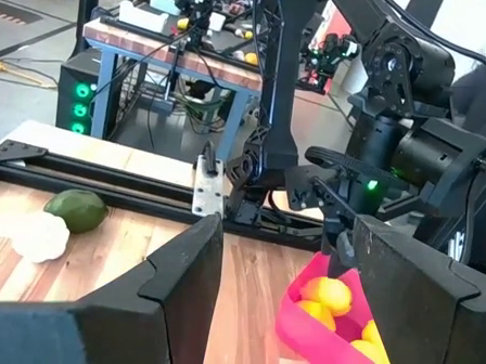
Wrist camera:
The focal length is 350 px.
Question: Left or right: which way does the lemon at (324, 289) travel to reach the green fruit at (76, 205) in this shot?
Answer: left

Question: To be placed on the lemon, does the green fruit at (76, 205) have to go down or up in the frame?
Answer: down

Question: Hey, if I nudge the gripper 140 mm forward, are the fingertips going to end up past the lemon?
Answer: no

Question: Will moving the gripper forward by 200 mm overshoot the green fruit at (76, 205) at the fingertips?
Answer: no

